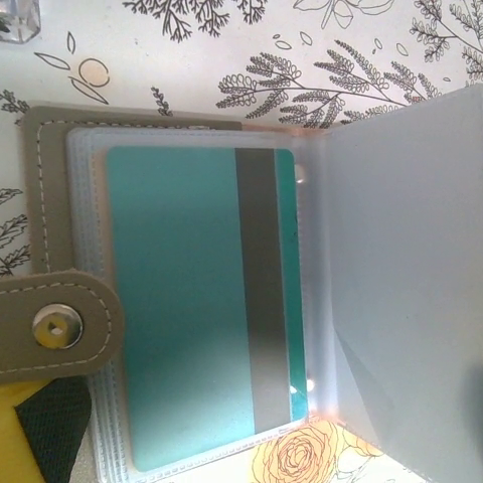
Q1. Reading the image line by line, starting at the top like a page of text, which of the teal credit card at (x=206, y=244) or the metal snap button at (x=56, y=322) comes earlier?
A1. The teal credit card

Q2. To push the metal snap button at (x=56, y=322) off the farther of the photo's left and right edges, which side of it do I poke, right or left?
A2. Left

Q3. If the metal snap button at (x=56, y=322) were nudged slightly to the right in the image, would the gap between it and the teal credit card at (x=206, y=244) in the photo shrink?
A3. Yes

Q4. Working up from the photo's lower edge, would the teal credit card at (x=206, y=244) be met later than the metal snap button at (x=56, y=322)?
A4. Yes

